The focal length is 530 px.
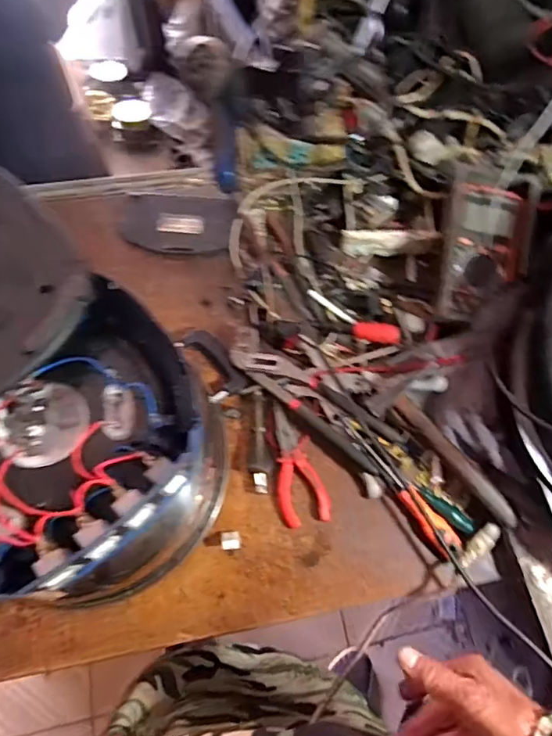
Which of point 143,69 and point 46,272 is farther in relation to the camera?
point 143,69

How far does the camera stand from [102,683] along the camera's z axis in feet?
4.28

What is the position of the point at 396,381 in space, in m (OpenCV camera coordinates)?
(0.146, 0.016, 0.641)

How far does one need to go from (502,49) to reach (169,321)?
2.128 ft

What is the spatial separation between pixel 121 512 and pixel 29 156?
0.80 m

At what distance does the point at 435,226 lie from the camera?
0.74 metres

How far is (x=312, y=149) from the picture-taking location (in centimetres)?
68.2

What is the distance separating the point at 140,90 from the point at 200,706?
6.622 feet

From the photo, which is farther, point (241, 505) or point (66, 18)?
point (66, 18)

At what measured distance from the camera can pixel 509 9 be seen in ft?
2.48

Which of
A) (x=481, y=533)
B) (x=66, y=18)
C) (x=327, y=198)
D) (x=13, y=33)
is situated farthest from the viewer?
(x=66, y=18)

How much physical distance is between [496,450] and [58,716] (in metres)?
1.25

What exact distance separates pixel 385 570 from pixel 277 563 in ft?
0.41

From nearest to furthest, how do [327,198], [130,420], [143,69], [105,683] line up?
[130,420] → [327,198] → [105,683] → [143,69]

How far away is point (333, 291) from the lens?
736 millimetres

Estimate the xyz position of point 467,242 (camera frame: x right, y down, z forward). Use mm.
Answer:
(251, -165, 685)

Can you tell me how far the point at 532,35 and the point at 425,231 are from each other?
0.993ft

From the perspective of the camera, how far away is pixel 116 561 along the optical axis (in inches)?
22.49

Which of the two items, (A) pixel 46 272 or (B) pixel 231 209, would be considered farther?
(B) pixel 231 209

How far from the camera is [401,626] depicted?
4.543 feet

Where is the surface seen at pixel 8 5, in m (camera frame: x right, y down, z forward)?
(-0.431, -0.587, 0.862)

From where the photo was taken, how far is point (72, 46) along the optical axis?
5.880 feet

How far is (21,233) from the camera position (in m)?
0.50
